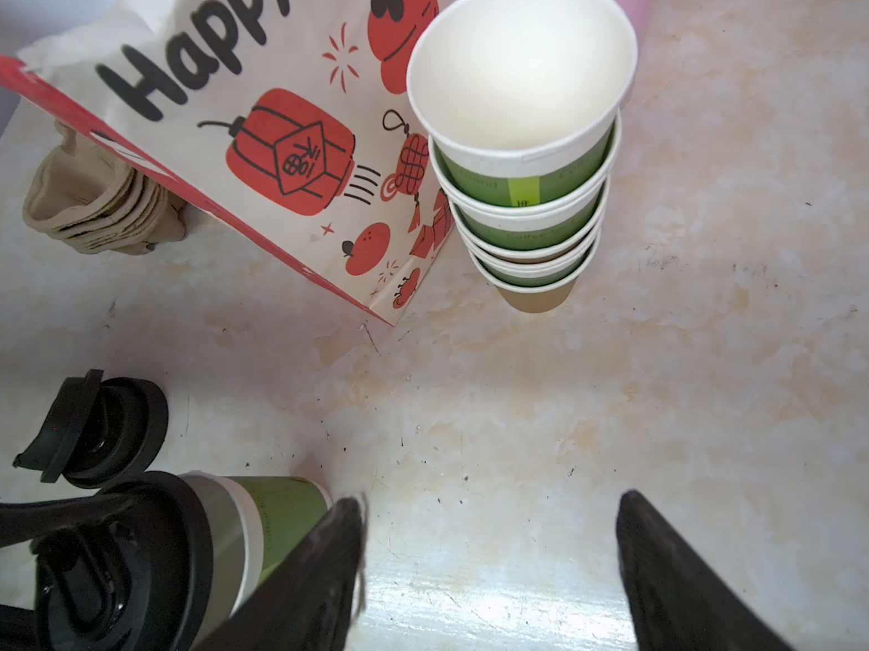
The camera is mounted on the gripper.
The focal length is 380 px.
**Question:** Trimming the picture strip by strip from its top, does the top cup at pixel x=522, y=60 survive longer than the black lid at pixel x=125, y=571?
**Answer:** No

**Question:** A gripper sweeps horizontally across the image from the right edge to the left edge. Which does it pass first, the black lid at pixel x=125, y=571 or the top cup at pixel x=522, y=60?
**Answer:** The top cup

